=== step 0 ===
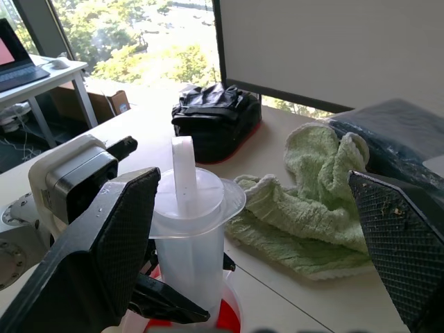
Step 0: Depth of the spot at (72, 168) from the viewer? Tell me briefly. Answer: 156 millimetres from the camera.
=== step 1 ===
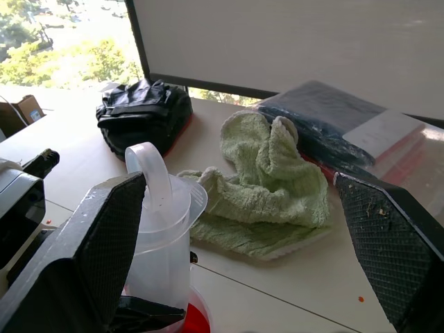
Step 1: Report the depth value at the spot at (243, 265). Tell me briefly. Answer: Looks like 343 millimetres.
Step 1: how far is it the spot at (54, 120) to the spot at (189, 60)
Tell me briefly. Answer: Estimated: 428 millimetres.
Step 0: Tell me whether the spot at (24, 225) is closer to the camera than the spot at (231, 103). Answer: Yes
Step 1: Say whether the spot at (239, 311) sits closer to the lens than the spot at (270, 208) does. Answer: Yes
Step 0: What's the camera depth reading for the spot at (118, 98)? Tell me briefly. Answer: 1374 millimetres.
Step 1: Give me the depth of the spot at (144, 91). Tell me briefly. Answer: Around 555 millimetres.
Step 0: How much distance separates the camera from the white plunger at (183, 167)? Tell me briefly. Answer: The camera is 115 millimetres from the white plunger at (183, 167).
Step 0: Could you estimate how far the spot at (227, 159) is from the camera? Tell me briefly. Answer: Roughly 537 millimetres.
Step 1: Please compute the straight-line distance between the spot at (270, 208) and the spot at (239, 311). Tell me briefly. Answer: Close to 129 millimetres.
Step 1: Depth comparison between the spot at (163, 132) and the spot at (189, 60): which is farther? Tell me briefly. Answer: I'd go with the spot at (189, 60).
